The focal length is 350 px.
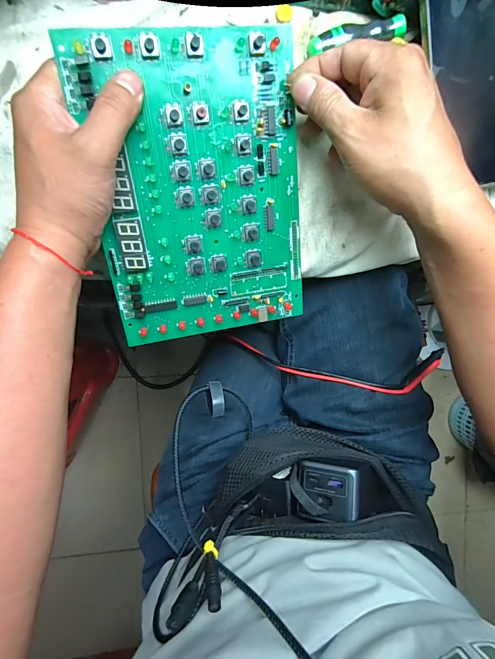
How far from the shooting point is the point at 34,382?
0.696 feet

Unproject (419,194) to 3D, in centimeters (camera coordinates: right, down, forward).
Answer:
(10.7, -8.4, 21.7)

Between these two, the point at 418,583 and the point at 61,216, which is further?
the point at 418,583

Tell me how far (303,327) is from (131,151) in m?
0.245

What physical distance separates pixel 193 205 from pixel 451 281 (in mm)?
198

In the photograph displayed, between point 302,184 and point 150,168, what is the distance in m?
0.126

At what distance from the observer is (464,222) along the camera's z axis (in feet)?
0.713

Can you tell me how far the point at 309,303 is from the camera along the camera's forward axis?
37.9cm

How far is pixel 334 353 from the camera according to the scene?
0.383 metres

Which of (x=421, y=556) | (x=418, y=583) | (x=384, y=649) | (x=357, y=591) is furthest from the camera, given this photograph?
(x=421, y=556)

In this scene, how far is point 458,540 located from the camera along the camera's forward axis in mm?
1100

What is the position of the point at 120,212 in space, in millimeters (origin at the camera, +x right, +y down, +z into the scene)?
(-94, -87, 258)

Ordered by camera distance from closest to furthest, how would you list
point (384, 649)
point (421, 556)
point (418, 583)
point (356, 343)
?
point (384, 649) → point (418, 583) → point (421, 556) → point (356, 343)

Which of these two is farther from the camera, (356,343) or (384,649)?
(356,343)

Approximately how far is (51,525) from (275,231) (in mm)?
261

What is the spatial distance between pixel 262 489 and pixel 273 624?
0.119 meters

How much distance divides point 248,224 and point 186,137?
0.256ft

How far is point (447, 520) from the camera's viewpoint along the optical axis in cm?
112.3

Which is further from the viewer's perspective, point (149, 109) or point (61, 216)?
point (149, 109)

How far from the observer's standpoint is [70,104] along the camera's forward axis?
0.752 feet

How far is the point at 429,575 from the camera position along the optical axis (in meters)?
0.285

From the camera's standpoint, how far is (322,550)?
0.268 metres

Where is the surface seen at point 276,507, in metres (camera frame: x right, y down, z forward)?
(0.027, 0.167, 0.327)
